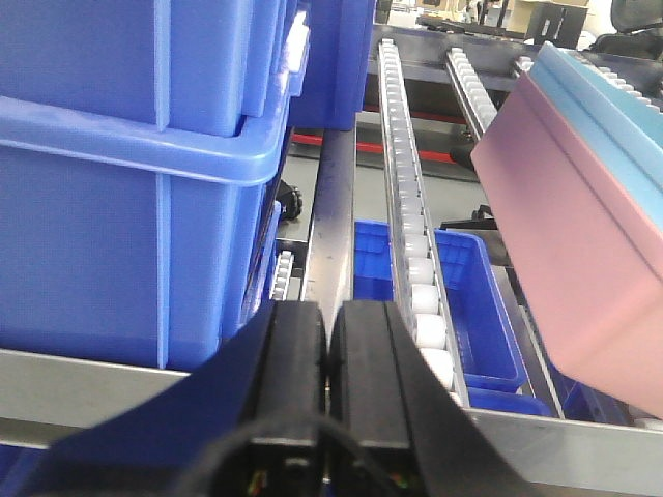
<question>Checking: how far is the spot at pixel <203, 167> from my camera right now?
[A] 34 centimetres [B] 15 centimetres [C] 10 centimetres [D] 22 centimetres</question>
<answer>[D]</answer>
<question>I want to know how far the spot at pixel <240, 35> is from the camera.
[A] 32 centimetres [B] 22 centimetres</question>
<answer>[B]</answer>
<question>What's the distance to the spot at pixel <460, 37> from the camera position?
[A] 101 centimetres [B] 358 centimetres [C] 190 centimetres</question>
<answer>[A]</answer>
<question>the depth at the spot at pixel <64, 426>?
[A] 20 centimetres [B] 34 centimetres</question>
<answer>[B]</answer>
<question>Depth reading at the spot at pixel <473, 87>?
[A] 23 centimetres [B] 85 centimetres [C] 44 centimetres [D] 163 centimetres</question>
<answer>[B]</answer>
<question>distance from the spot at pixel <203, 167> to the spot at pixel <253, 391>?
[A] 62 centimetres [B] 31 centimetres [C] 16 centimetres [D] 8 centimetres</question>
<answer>[C]</answer>
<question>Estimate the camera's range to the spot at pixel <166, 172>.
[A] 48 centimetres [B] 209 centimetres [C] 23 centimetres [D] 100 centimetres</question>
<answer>[C]</answer>
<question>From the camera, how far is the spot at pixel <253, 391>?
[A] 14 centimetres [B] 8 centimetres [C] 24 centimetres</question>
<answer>[B]</answer>
